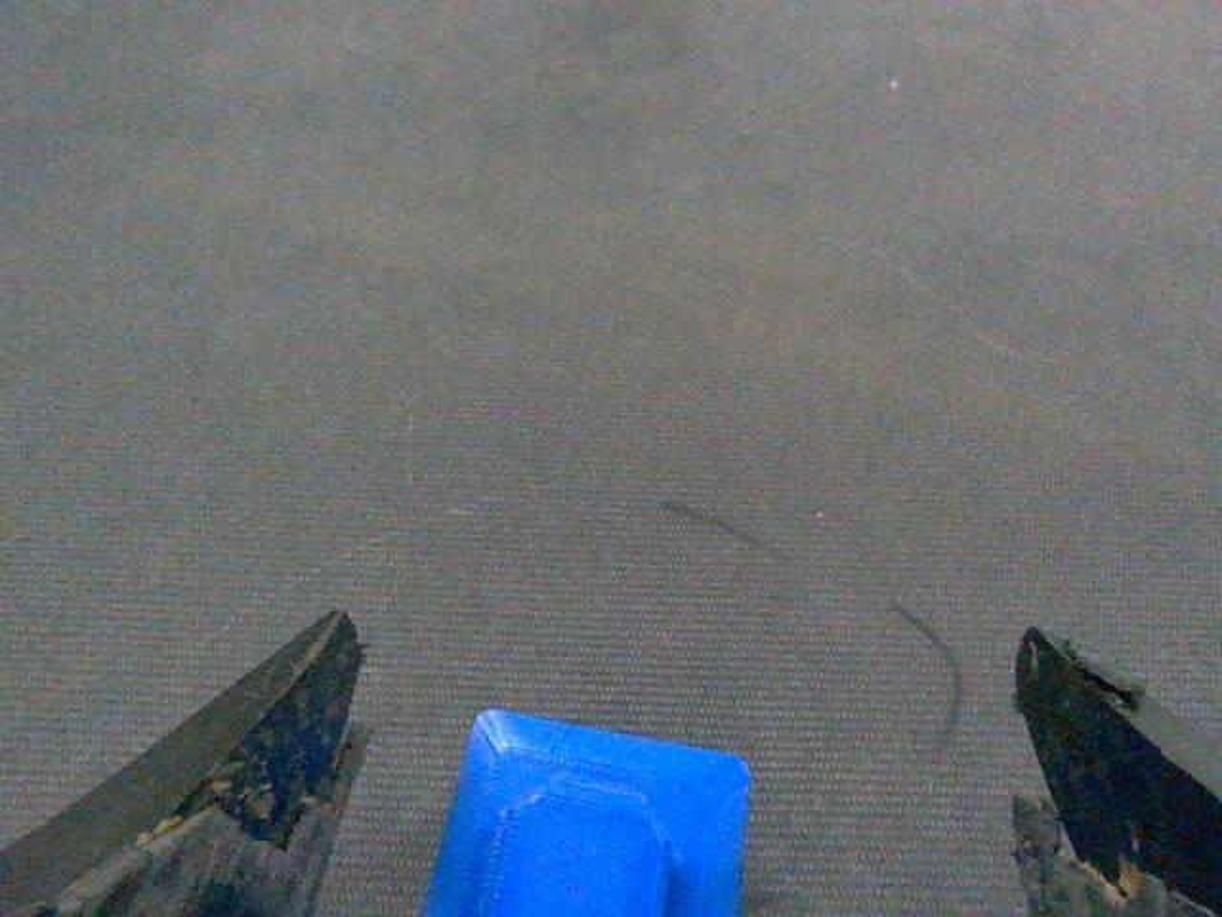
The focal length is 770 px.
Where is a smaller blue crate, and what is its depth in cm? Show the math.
Location: (575, 820)
Opposite edges: (451, 812), (741, 845)
Size in the image = sqrt((741 - 451)**2 + (845 - 812)**2) = 292 px
Real size ~ 4.2 cm
Distance from the camera = focal length * real size / size in the image = 770 * 4.2 / 292 = 11.1 cm
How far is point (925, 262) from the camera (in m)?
0.292
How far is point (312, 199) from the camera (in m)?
0.307
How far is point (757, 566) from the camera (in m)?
0.217
